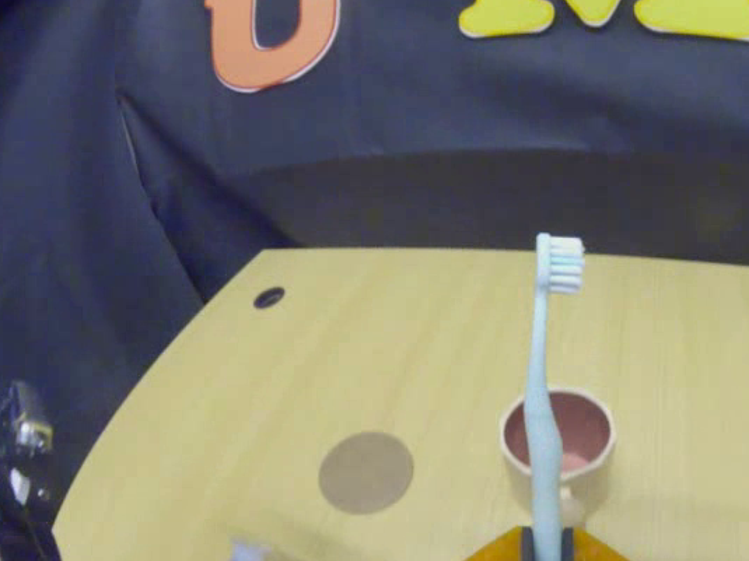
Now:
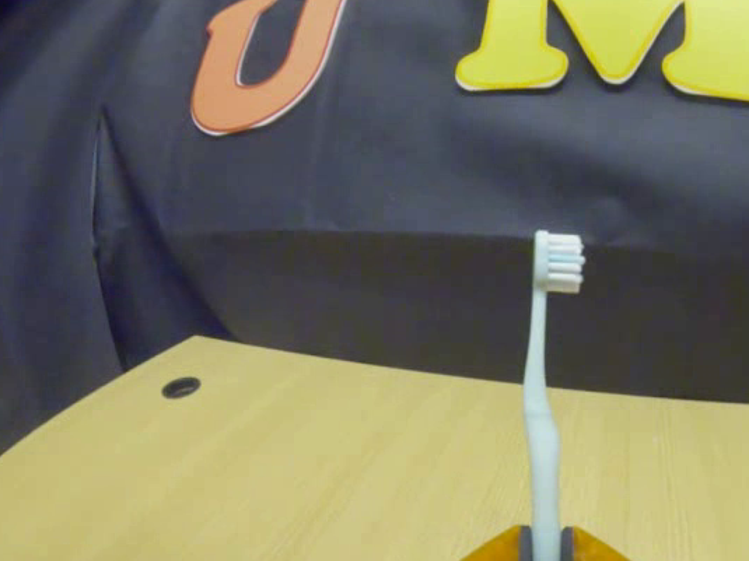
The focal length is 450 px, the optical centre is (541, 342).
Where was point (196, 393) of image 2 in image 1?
[283, 300]
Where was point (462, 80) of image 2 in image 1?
[465, 29]
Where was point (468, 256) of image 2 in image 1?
[493, 164]
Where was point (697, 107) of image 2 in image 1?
[669, 42]
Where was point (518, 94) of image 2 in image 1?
[515, 38]
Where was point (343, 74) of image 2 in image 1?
[358, 30]
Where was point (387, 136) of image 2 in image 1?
[409, 77]
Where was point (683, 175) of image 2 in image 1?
[658, 97]
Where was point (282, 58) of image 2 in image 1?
[294, 21]
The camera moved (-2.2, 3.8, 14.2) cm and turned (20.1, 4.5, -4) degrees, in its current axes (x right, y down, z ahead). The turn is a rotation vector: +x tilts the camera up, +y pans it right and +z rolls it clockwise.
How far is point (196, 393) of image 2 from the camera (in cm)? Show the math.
In image 1: (283, 300)
Lens distortion: too large to triangulate
Depth by eye ≈ 42.5 cm
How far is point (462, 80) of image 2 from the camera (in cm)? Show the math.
In image 1: (465, 29)
Lens distortion: too large to triangulate
Depth by eye ≈ 39.2 cm
